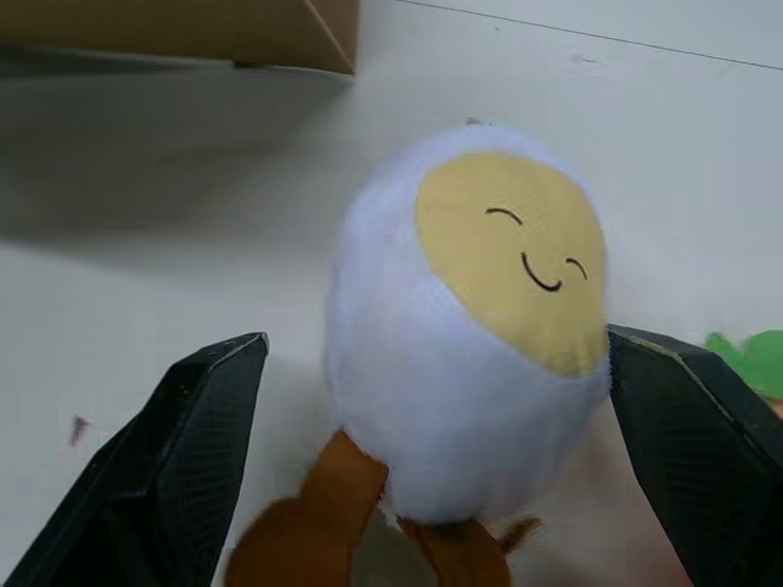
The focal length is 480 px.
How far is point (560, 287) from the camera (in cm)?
9.2
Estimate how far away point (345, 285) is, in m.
0.092
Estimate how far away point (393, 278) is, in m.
0.082
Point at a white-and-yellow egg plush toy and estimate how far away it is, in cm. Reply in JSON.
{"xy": [471, 330], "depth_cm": 7.6}
